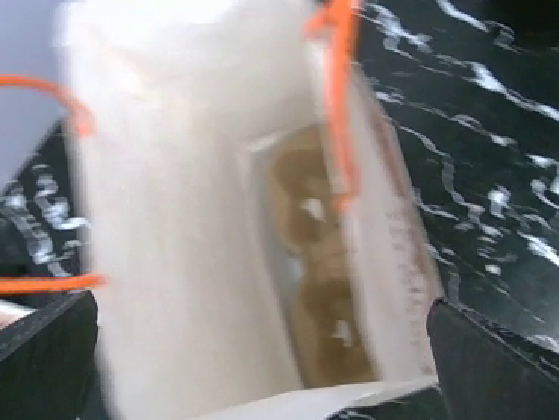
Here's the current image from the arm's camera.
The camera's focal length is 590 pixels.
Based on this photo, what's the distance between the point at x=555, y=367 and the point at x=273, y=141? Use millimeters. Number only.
402

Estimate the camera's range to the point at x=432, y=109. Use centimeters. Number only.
49.5

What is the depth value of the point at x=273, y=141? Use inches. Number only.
19.2

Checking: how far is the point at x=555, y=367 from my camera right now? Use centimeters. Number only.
9.7

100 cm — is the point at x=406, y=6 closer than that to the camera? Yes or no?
Yes

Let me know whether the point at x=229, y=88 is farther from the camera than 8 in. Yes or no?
Yes

